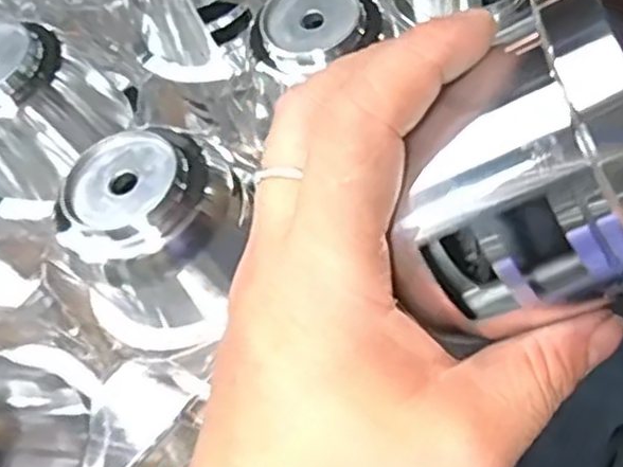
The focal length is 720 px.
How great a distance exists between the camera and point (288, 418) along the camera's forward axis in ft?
0.509

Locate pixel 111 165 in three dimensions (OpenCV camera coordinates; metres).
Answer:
(-0.076, -0.029, 0.312)

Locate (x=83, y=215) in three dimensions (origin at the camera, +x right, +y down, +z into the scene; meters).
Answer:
(-0.084, -0.010, 0.310)

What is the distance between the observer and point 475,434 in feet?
0.509

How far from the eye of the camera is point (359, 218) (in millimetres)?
150

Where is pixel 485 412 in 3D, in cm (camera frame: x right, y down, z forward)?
(3.8, 3.8, 15.8)

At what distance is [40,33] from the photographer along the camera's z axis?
370 mm

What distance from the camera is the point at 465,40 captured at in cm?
15.2

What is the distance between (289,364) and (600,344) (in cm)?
7.6

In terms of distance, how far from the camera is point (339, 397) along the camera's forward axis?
153mm

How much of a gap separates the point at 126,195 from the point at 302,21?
10.3cm

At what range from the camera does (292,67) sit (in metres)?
0.325

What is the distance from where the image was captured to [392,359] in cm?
15.8

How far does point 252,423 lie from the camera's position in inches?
6.37
